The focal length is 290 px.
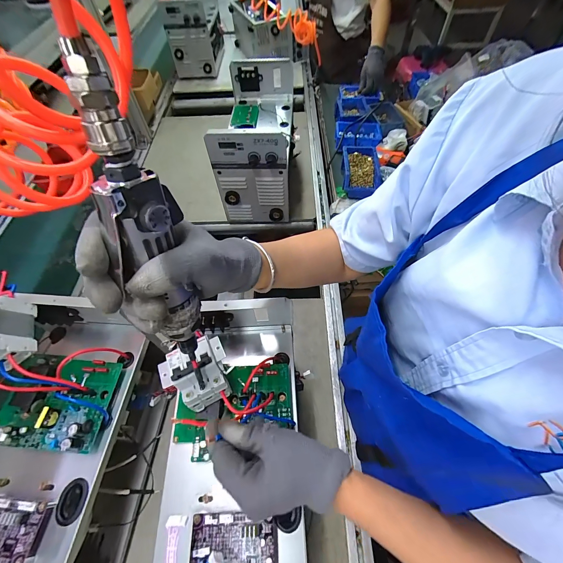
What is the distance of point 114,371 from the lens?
43.1 centimetres

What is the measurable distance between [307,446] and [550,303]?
22.5 cm

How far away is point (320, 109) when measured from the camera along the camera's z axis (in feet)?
3.77

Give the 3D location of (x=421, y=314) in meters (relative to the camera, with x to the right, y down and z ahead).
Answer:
(0.131, 0.031, 0.268)

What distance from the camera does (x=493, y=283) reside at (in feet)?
0.62

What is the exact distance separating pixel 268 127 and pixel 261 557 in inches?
35.09

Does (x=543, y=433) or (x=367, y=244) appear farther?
(x=367, y=244)

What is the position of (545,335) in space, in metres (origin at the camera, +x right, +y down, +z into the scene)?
(0.146, 0.030, 0.158)

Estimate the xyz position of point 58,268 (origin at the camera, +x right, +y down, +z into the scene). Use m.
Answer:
(-0.624, -0.037, 0.798)

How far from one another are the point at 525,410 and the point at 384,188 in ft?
0.76

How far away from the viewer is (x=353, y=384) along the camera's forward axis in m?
0.44

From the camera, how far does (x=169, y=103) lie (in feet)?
4.29

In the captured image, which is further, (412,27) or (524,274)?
(412,27)

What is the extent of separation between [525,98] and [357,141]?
0.82 meters

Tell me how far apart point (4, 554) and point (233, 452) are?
30.6 centimetres

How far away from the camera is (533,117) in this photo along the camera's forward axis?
184 mm

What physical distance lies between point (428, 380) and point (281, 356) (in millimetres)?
227

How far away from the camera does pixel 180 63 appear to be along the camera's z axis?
1.36 meters

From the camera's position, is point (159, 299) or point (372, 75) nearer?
point (159, 299)

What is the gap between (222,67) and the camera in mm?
1383

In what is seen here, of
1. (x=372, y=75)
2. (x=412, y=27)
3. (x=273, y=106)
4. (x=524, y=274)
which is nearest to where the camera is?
(x=524, y=274)

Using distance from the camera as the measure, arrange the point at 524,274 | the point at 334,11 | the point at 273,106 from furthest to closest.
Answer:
the point at 334,11
the point at 273,106
the point at 524,274

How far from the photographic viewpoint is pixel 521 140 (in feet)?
0.62
